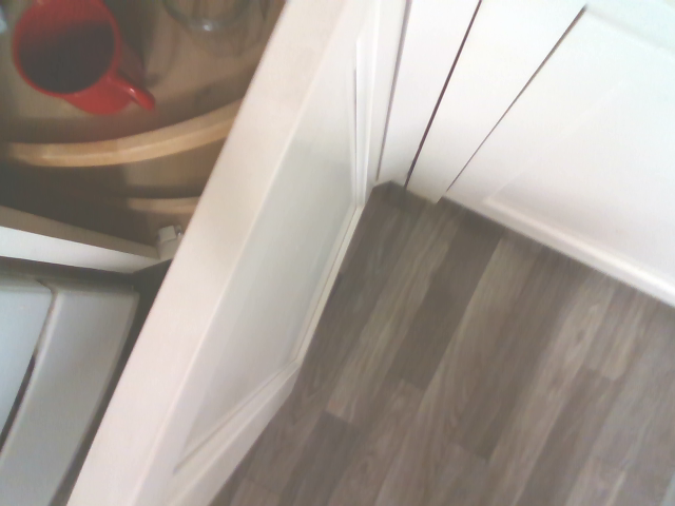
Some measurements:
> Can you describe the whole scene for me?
I'm looking down at an open white cabinet with a red mug and something made of clear glass on a curved, wood-toned shelf at the upper left. More white panels stand at the upper right, and a grey-brown plank-patterned floor fills the lower right. Part of a pale, smooth-surfaced object is visible at the lower left.
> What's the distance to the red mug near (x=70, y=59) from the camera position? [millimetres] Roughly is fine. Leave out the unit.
560
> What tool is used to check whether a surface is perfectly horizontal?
A spirit level
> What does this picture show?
It shows an open white cabinet door above a wood-look floor, with curved shelves inside the cabinet holding a mug and a clear glass item.
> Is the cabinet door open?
Yes, the cabinet door is open.
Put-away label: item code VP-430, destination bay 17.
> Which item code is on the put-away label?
VP-430
